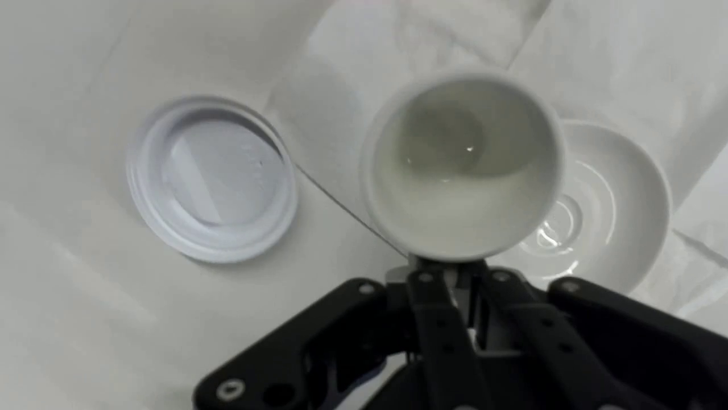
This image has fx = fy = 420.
Compared to 0.2 m, is the white plastic lid wider? Reply YES or NO.

NO

Range to the mug?

The depth is 0.159 m.

Estimate how far the white plastic lid near (228, 176) lies from the side plate near (631, 221) in the physical scene.

I'd say 0.225 m.

